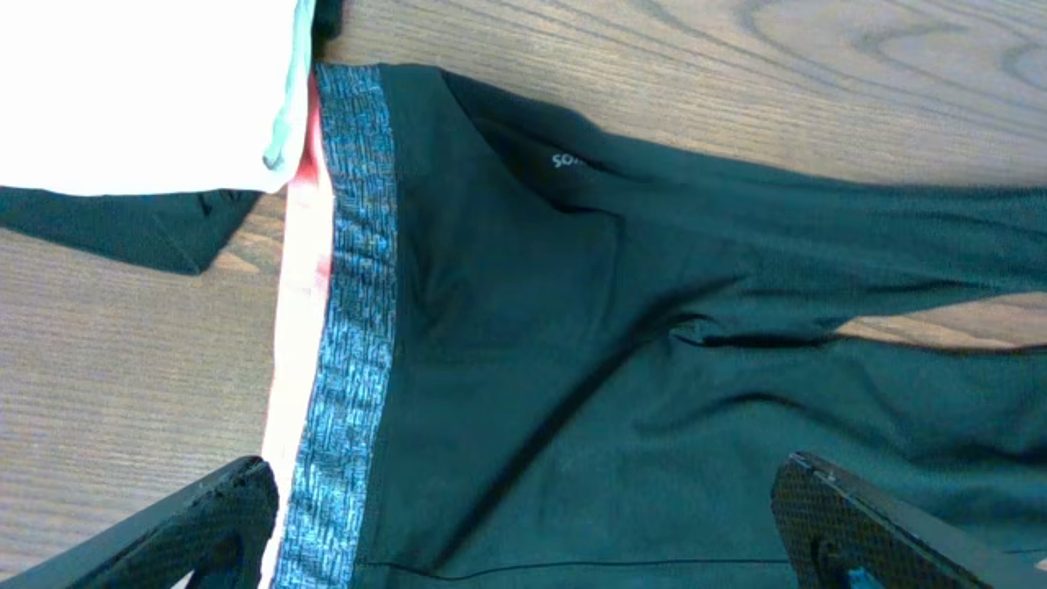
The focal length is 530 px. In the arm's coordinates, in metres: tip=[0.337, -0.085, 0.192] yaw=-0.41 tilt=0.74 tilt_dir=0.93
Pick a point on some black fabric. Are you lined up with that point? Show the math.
Black fabric: pixel (166, 231)
Going straight down, the gripper lands at: (448, 453)
Gap right in the image: about -0.152 m
Gap up in the image: about 0.111 m
Image right, in the arm's axes = (cos(yaw), sin(yaw)) = (cos(-0.41), sin(-0.41)) = (0.917, -0.399)
Image up, in the arm's axes = (-sin(yaw), cos(yaw)) = (0.399, 0.917)
Move = gap right * image right + gap up * image up = -0.152 * (0.917, -0.399) + 0.111 * (0.399, 0.917) = (-0.095, 0.162) m
Target = tip + move = (0.337, -0.085) + (-0.095, 0.162) = (0.242, 0.077) m
Length of the move = sqrt((-0.095)^2 + 0.162^2) = 0.188 m
Lined up (within 0.02 m)? 0.188 >= 0.02, so no
